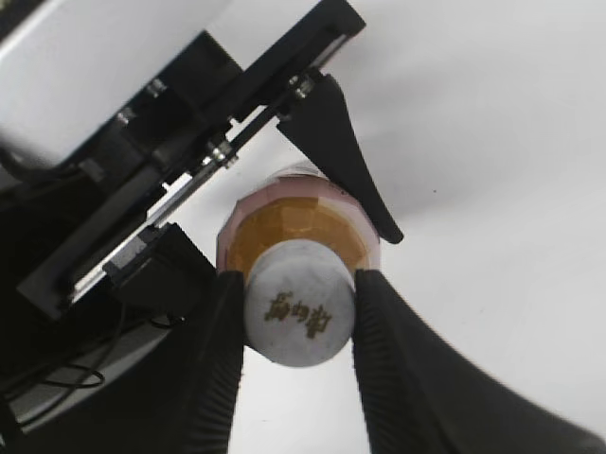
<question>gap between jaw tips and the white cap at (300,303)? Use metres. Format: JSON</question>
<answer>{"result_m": 0.007}</answer>
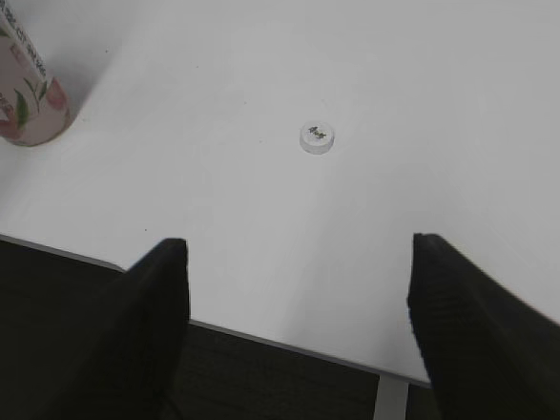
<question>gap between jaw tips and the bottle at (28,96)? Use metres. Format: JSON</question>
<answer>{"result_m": 0.346}</answer>
